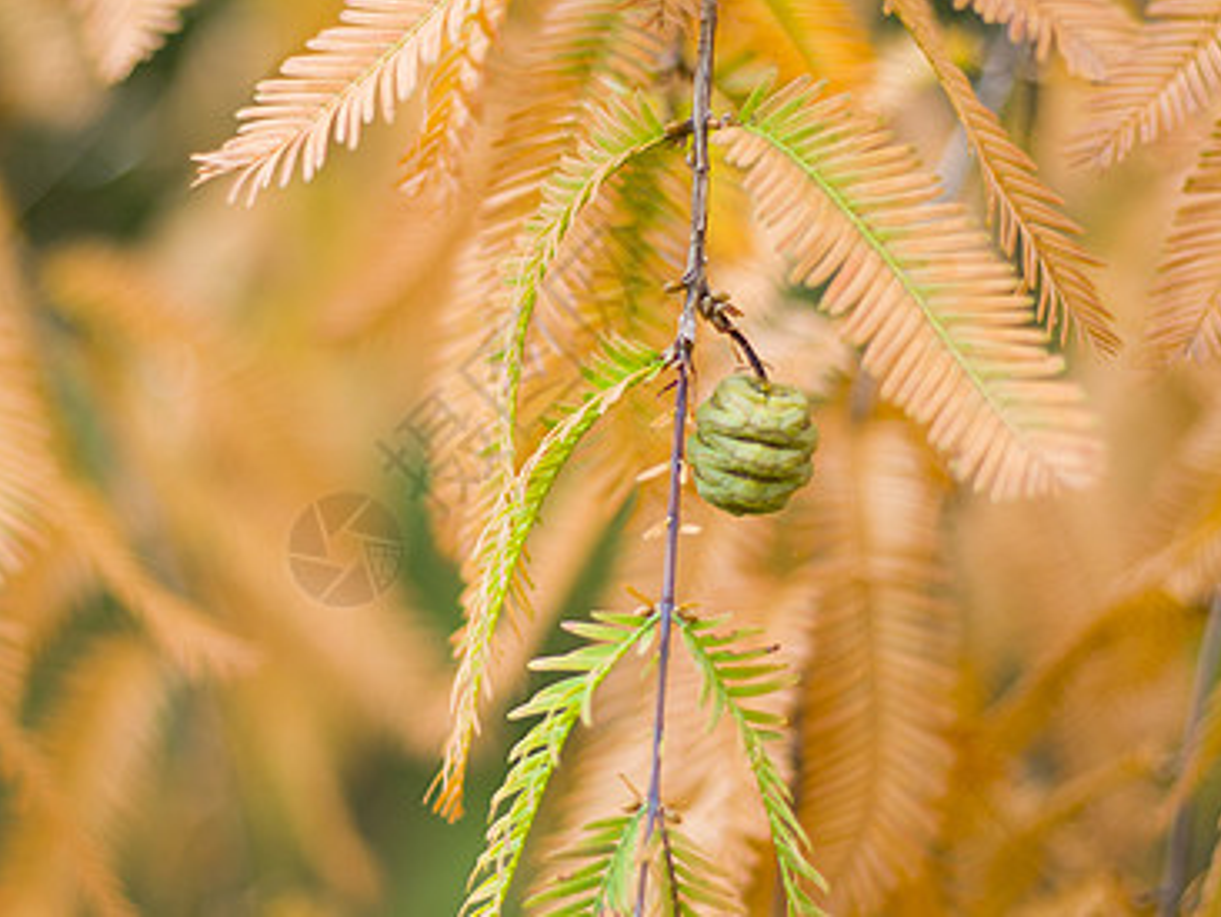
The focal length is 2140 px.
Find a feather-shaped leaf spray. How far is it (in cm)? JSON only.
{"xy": [912, 291], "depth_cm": 30.6}
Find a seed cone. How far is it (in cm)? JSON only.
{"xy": [752, 445], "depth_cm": 30.2}
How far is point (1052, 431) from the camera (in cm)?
29.1
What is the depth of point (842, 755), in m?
0.45
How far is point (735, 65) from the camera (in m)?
0.38
